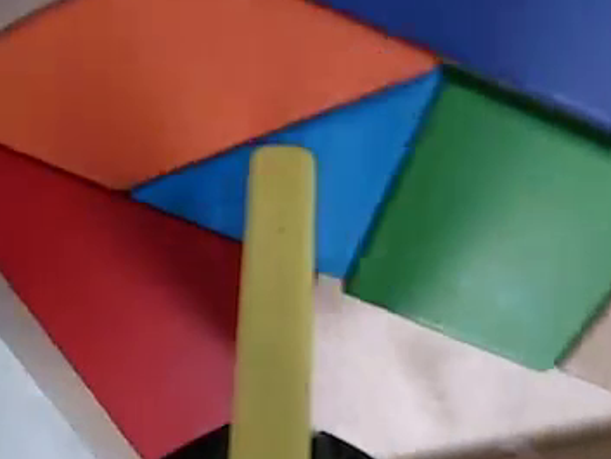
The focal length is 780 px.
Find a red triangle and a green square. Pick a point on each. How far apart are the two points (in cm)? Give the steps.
Red triangle: at (132, 288), depth ≈ 13.6 cm
Green square: at (516, 219), depth ≈ 11.5 cm
Difference across the image ≈ 6.2 cm
Depth difference = 13.6 - 11.5 = 2.1 cm
Total distance = √(difference across the image² + depth difference²) = √(6.2² + 2.1²) = 6.5 cm
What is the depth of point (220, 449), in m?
0.120
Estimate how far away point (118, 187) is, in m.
0.125
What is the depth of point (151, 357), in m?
0.145
